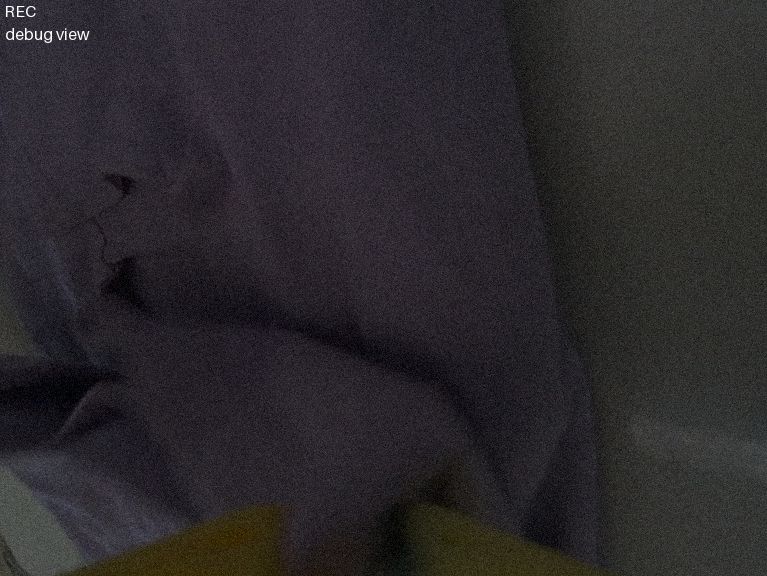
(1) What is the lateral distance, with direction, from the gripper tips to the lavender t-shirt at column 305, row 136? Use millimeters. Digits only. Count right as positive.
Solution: -7
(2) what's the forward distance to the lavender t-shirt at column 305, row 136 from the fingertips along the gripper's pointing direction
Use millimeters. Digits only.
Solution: 54
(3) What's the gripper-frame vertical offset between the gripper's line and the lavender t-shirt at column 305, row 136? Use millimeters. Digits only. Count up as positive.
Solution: 48
